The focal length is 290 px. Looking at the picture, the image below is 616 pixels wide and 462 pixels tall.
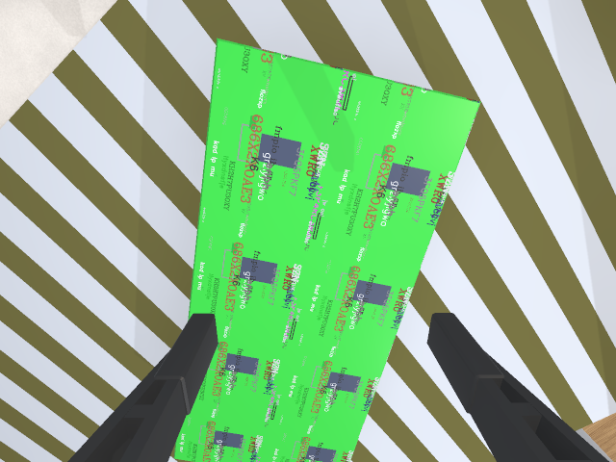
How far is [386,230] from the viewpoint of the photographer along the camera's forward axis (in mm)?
121

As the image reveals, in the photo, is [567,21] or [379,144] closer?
[379,144]

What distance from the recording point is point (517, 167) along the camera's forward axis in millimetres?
151

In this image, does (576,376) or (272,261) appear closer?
(272,261)

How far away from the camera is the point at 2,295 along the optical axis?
0.176 metres

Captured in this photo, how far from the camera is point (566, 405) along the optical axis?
199 mm

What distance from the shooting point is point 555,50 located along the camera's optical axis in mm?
135

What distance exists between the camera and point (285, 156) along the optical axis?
0.370 feet

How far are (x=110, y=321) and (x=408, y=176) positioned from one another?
19.5 cm

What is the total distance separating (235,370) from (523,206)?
17.5 cm

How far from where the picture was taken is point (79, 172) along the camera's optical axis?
0.504ft

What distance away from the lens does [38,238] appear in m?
0.165

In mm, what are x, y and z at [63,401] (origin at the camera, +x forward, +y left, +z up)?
(202, 172, -120)

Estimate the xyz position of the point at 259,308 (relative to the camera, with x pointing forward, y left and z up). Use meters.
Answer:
(0.133, 0.023, -0.036)

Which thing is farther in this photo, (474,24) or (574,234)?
(574,234)

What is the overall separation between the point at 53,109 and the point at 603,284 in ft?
1.044

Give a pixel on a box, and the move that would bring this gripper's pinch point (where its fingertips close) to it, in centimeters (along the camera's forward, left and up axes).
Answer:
(309, 247), offset (3.1, 0.4, 2.4)

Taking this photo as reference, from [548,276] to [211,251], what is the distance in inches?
7.47
